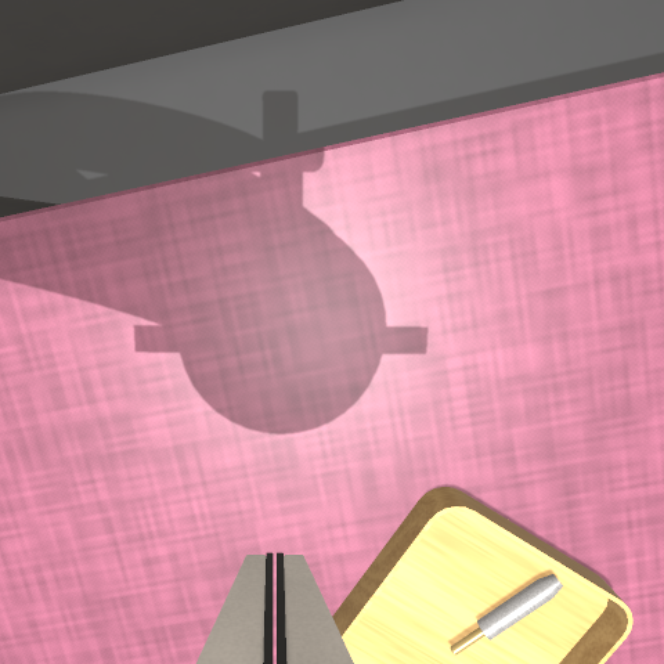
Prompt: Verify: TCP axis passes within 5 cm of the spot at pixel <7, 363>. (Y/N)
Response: N

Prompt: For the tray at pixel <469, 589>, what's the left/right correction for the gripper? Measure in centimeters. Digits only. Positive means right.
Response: 9.2

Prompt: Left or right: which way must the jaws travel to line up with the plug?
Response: right

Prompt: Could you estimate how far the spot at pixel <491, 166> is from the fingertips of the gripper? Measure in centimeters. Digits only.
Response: 17.7

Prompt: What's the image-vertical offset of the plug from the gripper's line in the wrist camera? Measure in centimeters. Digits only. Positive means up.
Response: -9.1

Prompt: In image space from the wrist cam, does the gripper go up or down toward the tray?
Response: down

